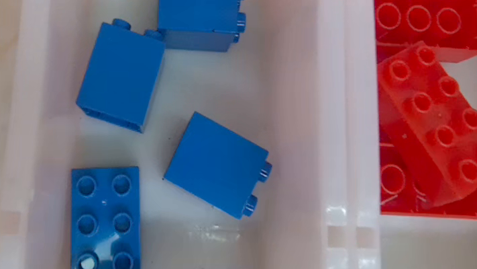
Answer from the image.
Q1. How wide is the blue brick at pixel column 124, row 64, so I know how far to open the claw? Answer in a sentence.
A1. The blue brick at pixel column 124, row 64 is roughly 3.2 cm across.

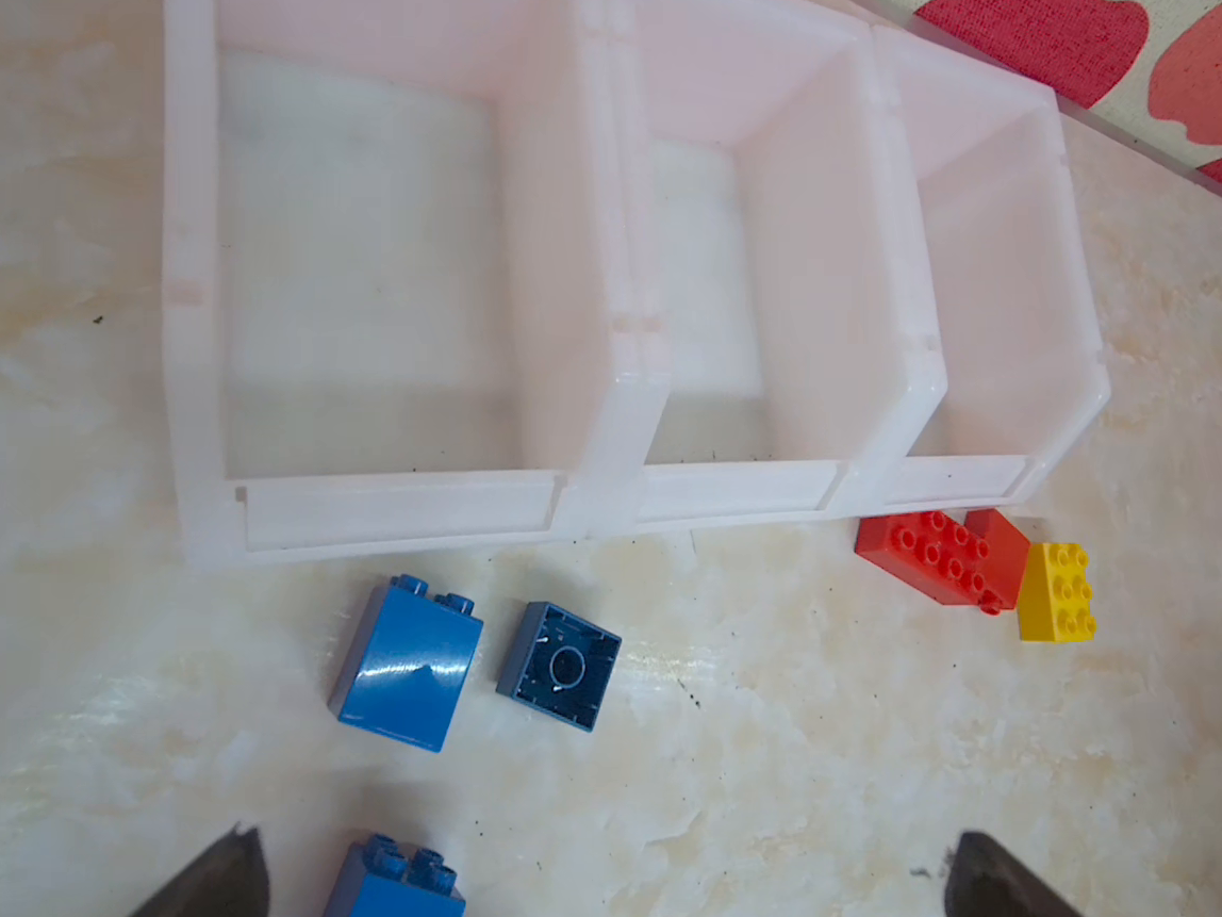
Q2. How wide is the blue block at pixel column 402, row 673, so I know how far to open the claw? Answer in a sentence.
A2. The blue block at pixel column 402, row 673 is roughly 3.4 cm across.

